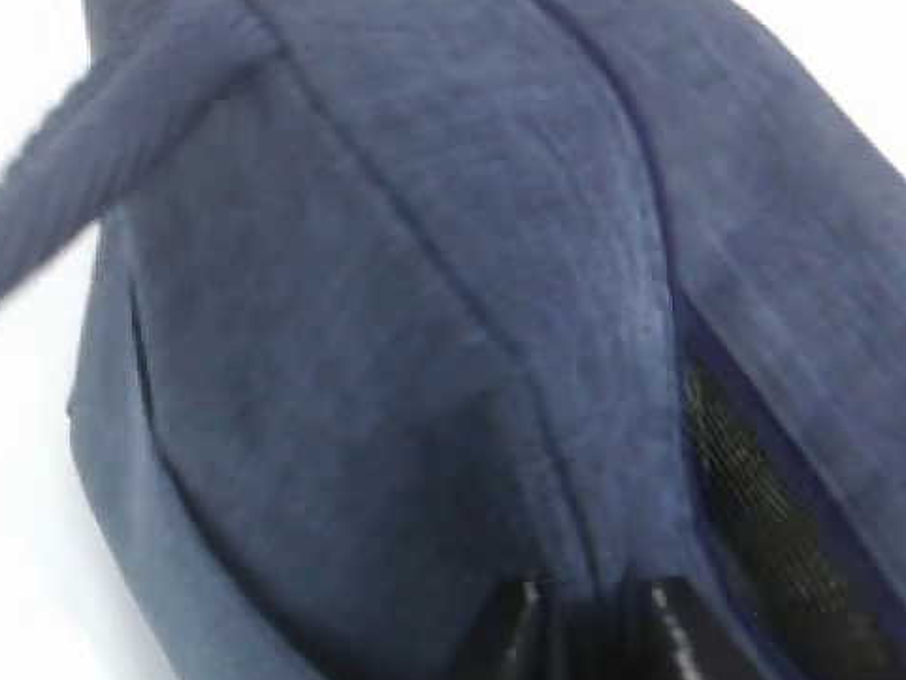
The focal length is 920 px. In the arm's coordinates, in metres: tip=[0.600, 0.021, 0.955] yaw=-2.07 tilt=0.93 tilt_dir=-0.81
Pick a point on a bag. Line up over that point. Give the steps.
Bag: pixel (498, 281)
Where the gripper would land: (593, 644)
Gap right in the image ≈ -0.023 m
Gap up in the image ≈ 0.035 m
Image right, in the arm's axes = (cos(yaw), sin(yaw)) = (cos(-2.07), sin(-2.07)) = (-0.479, -0.878)
Image up, in the arm's axes = (-sin(yaw), cos(yaw)) = (0.878, -0.479)
Move = gap right × image right + gap up × image up = -0.023 × (-0.479, -0.878) + 0.035 × (0.878, -0.479) = (0.042, 0.003) m
New position = tip + move = (0.600, 0.021) + (0.042, 0.003) = (0.642, 0.024) m
Distance to move = √(0.042² + 0.003²) = 0.042 m
Lined up before the move (within 0.02 m)? 0.042 ≥ 0.02, so no
